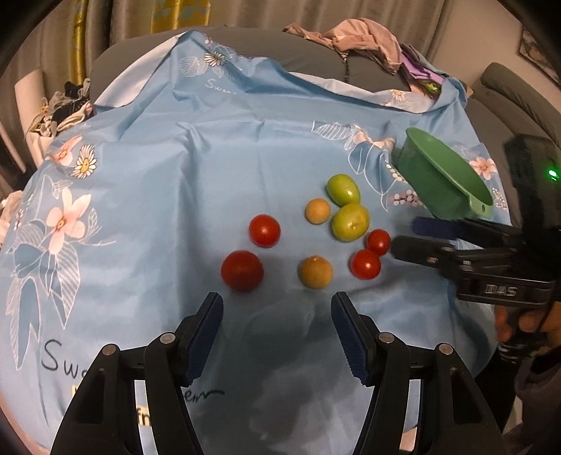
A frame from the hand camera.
Q: From this vantage point, how far off is point x=310, y=217? A rough figure will do. Tell me briefly.
A: Close to 8 inches.
Q: Which of point x=223, y=286 or point x=323, y=356 is the shorter distance from the camera? Tell me briefly.
A: Looks like point x=323, y=356.
Q: What distance separates point x=351, y=349 from the camera? A rough figure will do. Tell me briefly.
A: 3 inches, roughly.
Q: Distance from point x=351, y=349 to point x=157, y=133? A rough figure will do. Tell me briefly.
A: Straight line: 12 inches.
